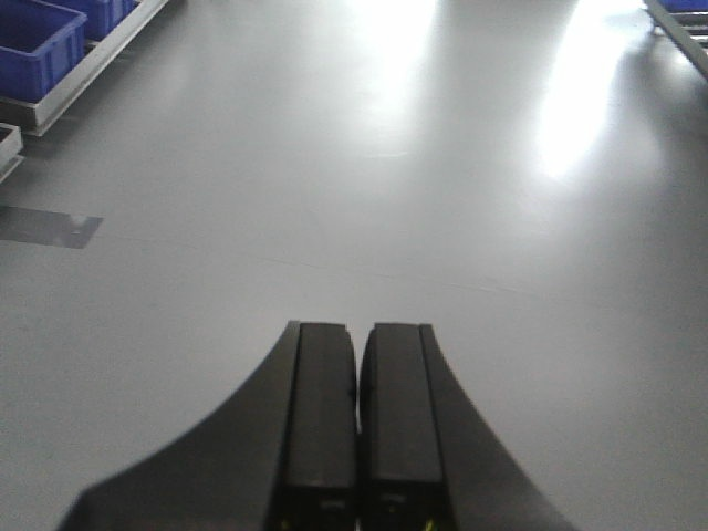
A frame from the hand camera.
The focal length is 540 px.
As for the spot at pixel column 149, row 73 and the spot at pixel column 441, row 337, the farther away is the spot at pixel column 149, row 73.
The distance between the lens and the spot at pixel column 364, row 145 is 6.5 ft.
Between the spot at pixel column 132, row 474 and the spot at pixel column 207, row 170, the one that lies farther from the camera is the spot at pixel column 207, row 170.
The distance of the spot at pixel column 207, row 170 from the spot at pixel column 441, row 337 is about 3.1 ft.
